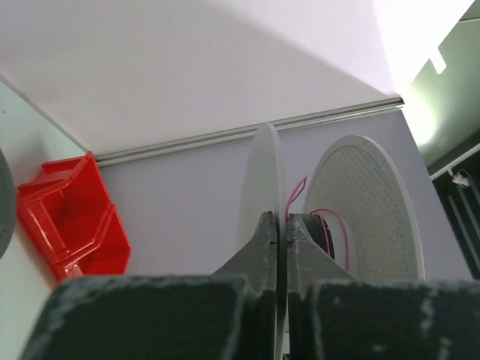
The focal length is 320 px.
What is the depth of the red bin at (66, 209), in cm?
59.4
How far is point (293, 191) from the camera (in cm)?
94.3
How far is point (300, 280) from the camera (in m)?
0.076
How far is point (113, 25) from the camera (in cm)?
52.3
